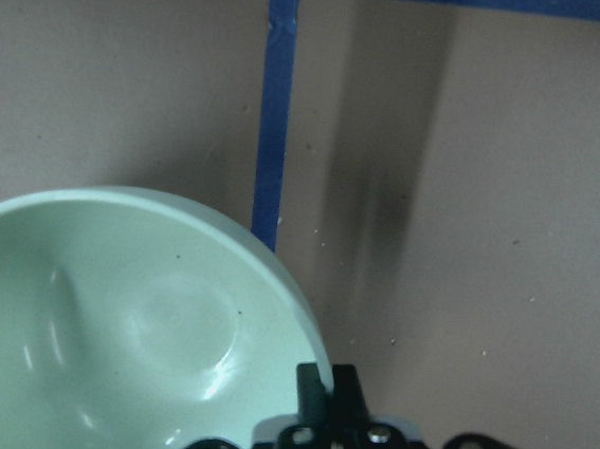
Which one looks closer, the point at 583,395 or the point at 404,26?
the point at 404,26

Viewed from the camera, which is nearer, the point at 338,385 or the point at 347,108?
the point at 338,385

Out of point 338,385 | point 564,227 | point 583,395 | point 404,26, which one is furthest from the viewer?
point 583,395

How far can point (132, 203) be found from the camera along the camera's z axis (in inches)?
5.87

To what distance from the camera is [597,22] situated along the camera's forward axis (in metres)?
0.162

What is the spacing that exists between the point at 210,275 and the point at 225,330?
2.6 centimetres

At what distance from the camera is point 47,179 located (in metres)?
0.183

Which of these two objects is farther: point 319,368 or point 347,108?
point 347,108

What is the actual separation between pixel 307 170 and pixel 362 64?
0.041m

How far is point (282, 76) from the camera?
0.169 metres

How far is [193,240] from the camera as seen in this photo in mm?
173

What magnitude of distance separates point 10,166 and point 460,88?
16.7 centimetres

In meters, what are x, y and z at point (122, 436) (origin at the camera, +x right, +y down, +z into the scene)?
(-0.070, 0.084, 0.194)

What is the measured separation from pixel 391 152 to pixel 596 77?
72mm

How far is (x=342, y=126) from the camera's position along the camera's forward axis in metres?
0.174

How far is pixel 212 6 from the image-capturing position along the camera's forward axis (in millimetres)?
163

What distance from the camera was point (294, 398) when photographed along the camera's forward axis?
0.584 ft

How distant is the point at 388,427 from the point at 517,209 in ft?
0.338

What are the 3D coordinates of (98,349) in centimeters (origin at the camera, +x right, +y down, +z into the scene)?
(-8.0, 5.0, 19.4)

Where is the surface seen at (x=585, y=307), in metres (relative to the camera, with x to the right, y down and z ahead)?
(0.112, 0.033, 0.194)

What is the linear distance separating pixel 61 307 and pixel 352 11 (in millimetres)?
151

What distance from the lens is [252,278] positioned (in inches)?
6.96

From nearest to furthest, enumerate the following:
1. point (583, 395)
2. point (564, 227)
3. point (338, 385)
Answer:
point (338, 385)
point (564, 227)
point (583, 395)
